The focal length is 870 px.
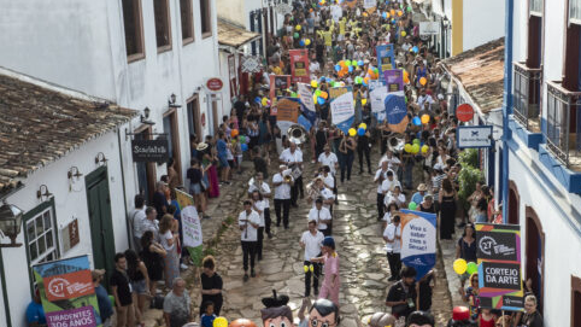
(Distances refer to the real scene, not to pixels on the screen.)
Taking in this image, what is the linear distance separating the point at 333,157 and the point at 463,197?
3236 millimetres

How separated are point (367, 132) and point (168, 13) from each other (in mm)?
5854

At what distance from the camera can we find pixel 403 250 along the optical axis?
1249 centimetres

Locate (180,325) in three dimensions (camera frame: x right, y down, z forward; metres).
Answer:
(-1.49, 2.22, 12.11)

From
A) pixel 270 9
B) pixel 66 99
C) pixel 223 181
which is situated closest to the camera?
pixel 66 99

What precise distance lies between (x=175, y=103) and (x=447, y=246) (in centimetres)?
716

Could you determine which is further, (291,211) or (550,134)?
(291,211)

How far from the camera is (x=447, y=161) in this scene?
60.6ft

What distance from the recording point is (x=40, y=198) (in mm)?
12230

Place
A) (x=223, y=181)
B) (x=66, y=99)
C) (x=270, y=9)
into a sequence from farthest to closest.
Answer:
1. (x=270, y=9)
2. (x=223, y=181)
3. (x=66, y=99)

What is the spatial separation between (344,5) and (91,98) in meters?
39.4

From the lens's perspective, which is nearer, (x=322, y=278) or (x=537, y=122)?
(x=537, y=122)

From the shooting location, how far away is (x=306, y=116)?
73.8 ft

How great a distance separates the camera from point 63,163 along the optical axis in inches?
518

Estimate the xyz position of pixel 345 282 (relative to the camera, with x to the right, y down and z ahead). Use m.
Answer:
(0.97, 2.10, 15.23)

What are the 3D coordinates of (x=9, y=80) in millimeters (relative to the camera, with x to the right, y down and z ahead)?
(-4345, -1285, 14404)

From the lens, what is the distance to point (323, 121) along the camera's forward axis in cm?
2444

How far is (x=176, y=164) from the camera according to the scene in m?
20.3

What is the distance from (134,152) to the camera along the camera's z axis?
15.6 m

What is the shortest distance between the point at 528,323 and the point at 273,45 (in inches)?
1226

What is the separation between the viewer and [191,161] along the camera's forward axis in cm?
2123

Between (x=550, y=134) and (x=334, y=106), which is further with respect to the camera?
(x=334, y=106)

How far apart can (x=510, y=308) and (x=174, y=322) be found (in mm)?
4628
